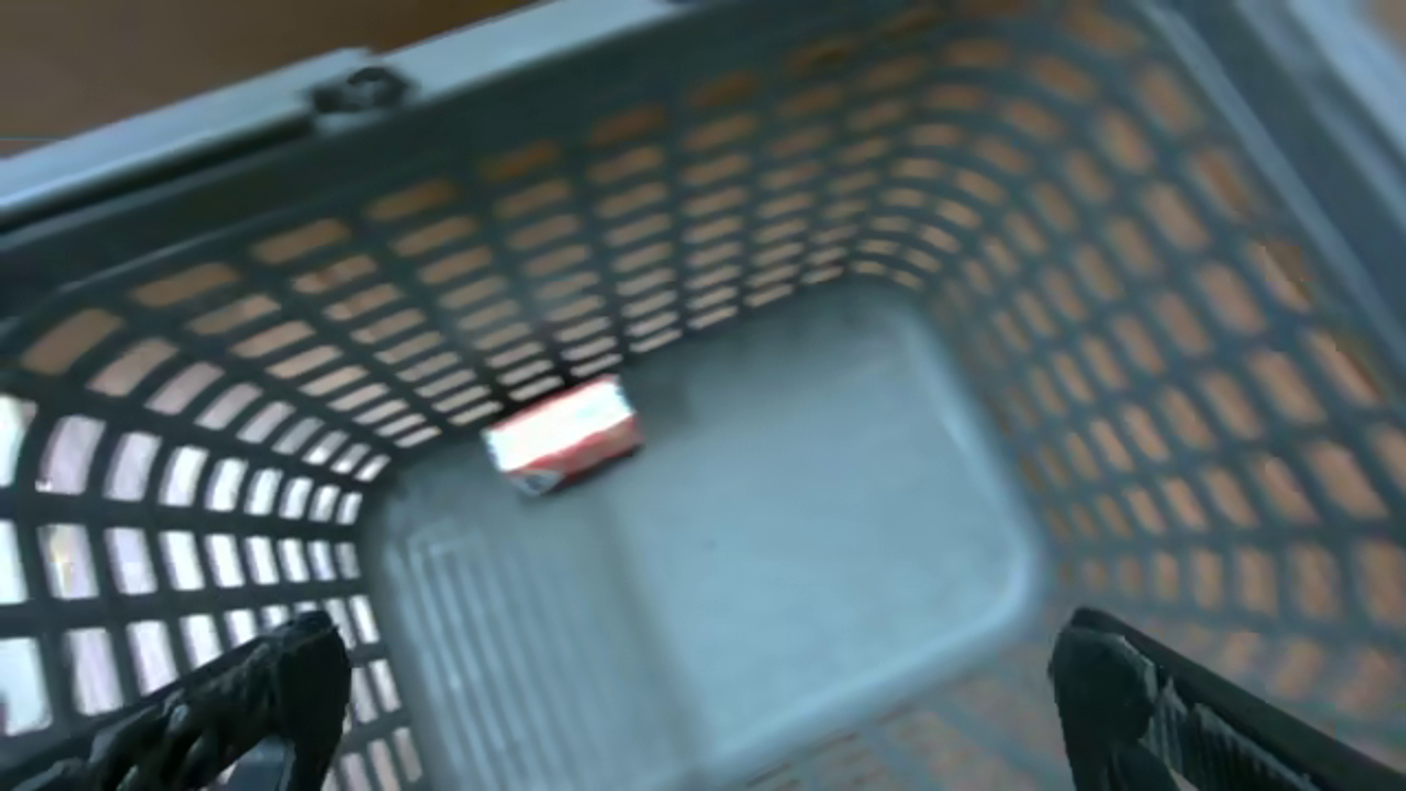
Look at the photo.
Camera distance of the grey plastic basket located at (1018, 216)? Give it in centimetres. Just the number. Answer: 32
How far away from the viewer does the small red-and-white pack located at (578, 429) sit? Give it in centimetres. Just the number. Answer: 37
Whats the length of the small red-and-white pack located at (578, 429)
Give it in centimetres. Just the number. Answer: 7
